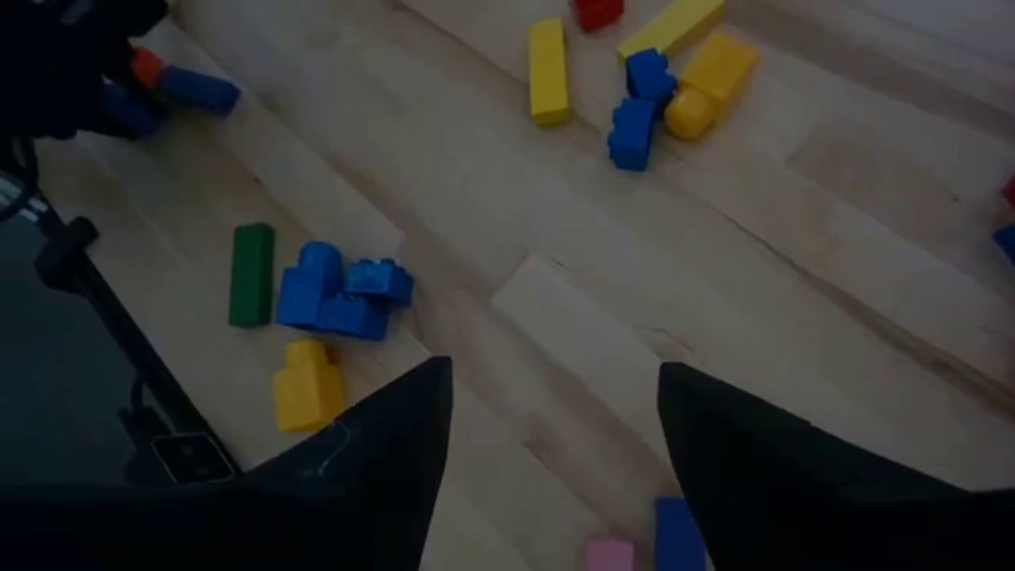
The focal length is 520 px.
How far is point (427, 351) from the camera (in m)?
0.34
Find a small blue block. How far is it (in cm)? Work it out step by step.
Position in the image: (628, 140)
Edges: (626, 169), (634, 100)
Size in the image = √((634 - 626)² + (169 - 100)²) = 69 px
Real size ≈ 4.1 cm
Depth = focal length × real size / size in the image = 520 × 4.1 / 69 = 30.9 cm
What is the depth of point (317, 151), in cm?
40.2
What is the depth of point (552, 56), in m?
0.35
